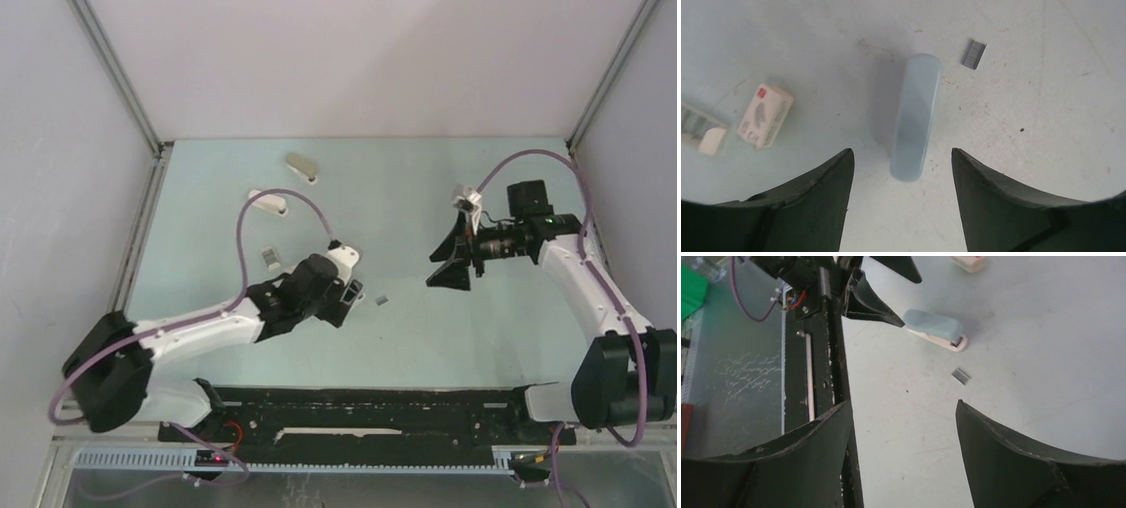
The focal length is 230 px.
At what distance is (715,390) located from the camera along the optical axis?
0.559m

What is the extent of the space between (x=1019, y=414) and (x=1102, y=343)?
13.6cm

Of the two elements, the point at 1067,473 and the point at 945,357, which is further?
the point at 945,357

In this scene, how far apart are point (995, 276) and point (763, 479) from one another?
0.408 m

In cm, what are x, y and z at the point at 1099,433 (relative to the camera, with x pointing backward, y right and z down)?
(-25.8, 22.4, 5.9)

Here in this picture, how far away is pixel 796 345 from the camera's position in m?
0.491

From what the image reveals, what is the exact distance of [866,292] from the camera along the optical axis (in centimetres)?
23.4

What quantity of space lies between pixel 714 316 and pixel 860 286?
2.317ft

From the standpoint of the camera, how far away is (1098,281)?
1.001 ft

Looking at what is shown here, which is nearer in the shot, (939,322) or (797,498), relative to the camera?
(797,498)

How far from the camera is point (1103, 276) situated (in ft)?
0.998

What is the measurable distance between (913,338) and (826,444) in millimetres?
309

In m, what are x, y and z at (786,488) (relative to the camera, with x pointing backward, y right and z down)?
(-0.068, -0.036, 0.032)

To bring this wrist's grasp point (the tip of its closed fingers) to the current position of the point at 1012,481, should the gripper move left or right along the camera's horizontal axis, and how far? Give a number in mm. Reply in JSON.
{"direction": "right", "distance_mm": 36}

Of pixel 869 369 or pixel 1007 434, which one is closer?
pixel 1007 434

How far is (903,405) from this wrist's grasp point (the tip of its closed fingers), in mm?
212

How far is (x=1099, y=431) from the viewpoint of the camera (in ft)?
0.847

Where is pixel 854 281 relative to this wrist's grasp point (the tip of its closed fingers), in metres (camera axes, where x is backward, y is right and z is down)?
(-0.062, -0.046, -0.112)

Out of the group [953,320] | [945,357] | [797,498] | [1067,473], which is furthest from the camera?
[945,357]

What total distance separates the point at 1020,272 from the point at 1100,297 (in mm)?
112

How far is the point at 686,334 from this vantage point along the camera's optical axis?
70.5cm

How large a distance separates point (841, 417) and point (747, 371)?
1.730 ft

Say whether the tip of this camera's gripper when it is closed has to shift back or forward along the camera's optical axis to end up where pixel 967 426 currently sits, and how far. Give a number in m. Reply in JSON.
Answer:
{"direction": "back", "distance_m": 0.027}

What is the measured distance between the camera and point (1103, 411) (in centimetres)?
26.2

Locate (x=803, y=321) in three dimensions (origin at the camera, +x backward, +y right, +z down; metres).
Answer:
(-0.508, -0.230, -0.137)

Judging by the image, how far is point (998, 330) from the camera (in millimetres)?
338

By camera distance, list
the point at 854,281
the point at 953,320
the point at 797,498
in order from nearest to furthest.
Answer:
the point at 797,498
the point at 854,281
the point at 953,320
